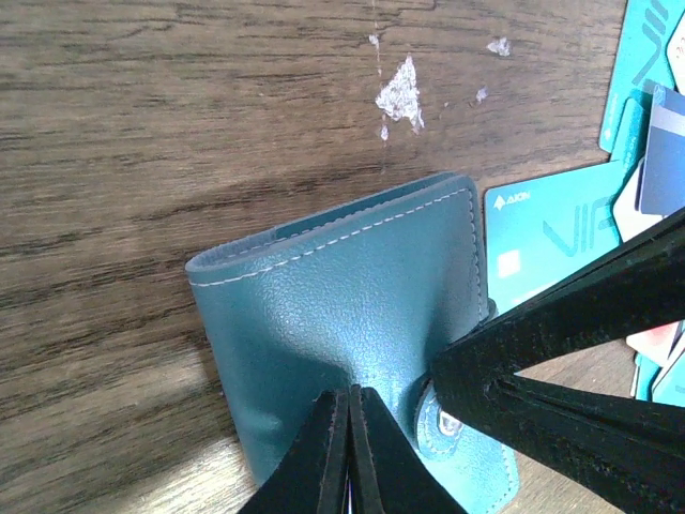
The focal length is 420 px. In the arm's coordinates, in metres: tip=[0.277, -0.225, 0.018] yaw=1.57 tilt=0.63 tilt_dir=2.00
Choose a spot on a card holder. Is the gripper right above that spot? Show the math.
Card holder: at (336, 299)
Spot straight below the gripper: (315, 386)
Offset right in the image: about -0.003 m
Offset up in the image: about 0.027 m
Image right, in the arm's axes = (cos(yaw), sin(yaw)) = (cos(1.57), sin(1.57)) = (0.001, 1.000)
Image up, in the arm's axes = (-sin(yaw), cos(yaw)) = (-1.000, 0.001)
Move = offset right * image right + offset up * image up = -0.003 * (0.001, 1.000) + 0.027 * (-1.000, 0.001) = (-0.027, -0.003) m
Goal = tip + move = (0.277, -0.225) + (-0.027, -0.003) = (0.250, -0.228) m
Distance to move = sqrt((-0.027)^2 + (-0.003)^2) = 0.027 m
Lined up (within 0.02 m)? 0.027 >= 0.02, so no
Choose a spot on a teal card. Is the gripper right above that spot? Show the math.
Teal card: at (650, 21)
Spot straight below the gripper: (315, 386)
Offset right in the image: about 0.159 m
Offset up in the image: about 0.114 m
Image right, in the arm's axes = (cos(yaw), sin(yaw)) = (cos(1.57), sin(1.57)) = (0.001, 1.000)
Image up, in the arm's axes = (-sin(yaw), cos(yaw)) = (-1.000, 0.001)
Move = offset right * image right + offset up * image up = 0.159 * (0.001, 1.000) + 0.114 * (-1.000, 0.001) = (-0.114, 0.159) m
Goal = tip + move = (0.277, -0.225) + (-0.114, 0.159) = (0.163, -0.066) m
Distance to move = sqrt((-0.114)^2 + 0.159^2) = 0.196 m
Lined up (within 0.02 m)? 0.196 >= 0.02, so no
